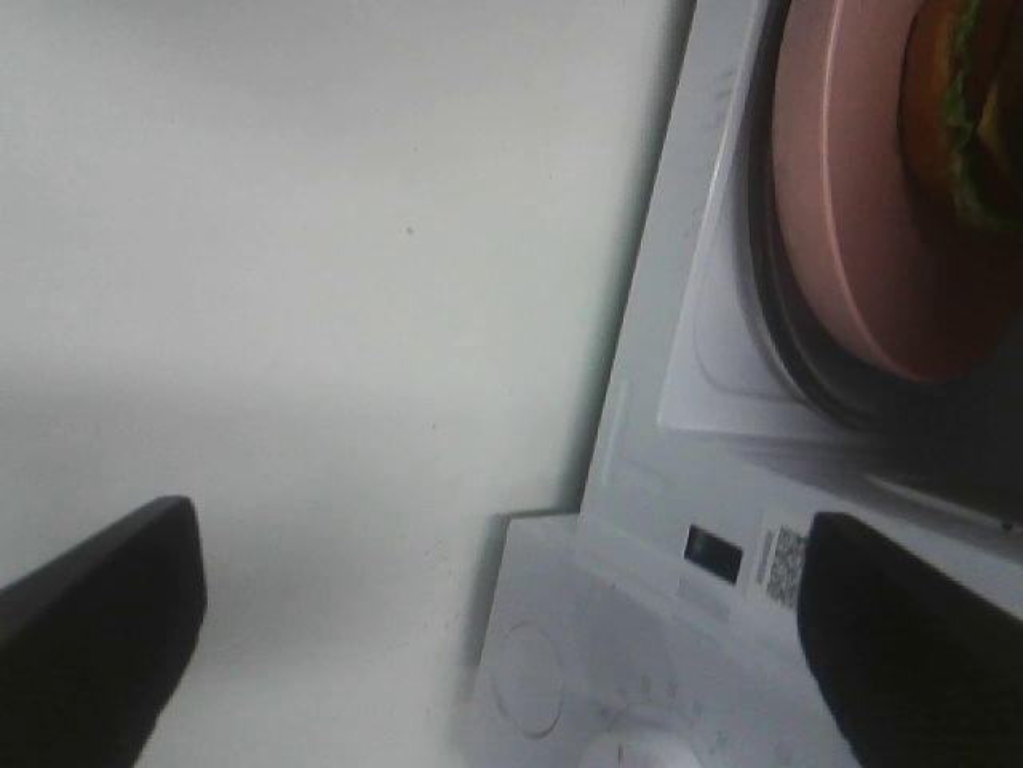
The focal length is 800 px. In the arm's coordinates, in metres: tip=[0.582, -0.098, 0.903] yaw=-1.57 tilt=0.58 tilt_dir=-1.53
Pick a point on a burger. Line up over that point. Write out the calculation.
Burger: at (961, 112)
Going straight down, the gripper lands at: (230, 319)
Gap right in the picture ≈ 0.253 m
Gap up in the picture ≈ 0.056 m
Picture right, in the arm's axes = (cos(yaw), sin(yaw)) = (cos(-1.57), sin(-1.57)) = (0.001, -1.000)
Picture up, in the arm's axes = (-sin(yaw), cos(yaw)) = (1.000, 0.001)
Move = gap right × picture right + gap up × picture up = 0.253 × (0.001, -1.000) + 0.056 × (1.000, 0.001) = (0.056, -0.253) m
New position = tip + move = (0.582, -0.098) + (0.056, -0.253) = (0.638, -0.351) m
Length of the move = √(0.056² + (-0.253)²) = 0.259 m
Already lined up (within 0.02 m)? 0.259 ≥ 0.02, so no
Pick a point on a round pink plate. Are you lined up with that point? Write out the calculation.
Round pink plate: at (921, 303)
Going straight down, the gripper lands at: (230, 319)
Gap right in the picture ≈ 0.258 m
Gap up in the picture ≈ -0.018 m, after correcting for the viewing angle (in raw pixels, the point is above the landing spot)
Picture right, in the arm's axes = (cos(yaw), sin(yaw)) = (cos(-1.57), sin(-1.57)) = (0.001, -1.000)
Picture up, in the arm's axes = (-sin(yaw), cos(yaw)) = (1.000, 0.001)
Move = gap right × picture right + gap up × picture up = 0.258 × (0.001, -1.000) + (-0.018) × (1.000, 0.001) = (-0.018, -0.258) m
New position = tip + move = (0.582, -0.098) + (-0.018, -0.258) = (0.564, -0.356) m
Length of the move = √((-0.018)² + (-0.258)²) = 0.259 m
Lined up (within 0.02 m)? 0.259 ≥ 0.02, so no
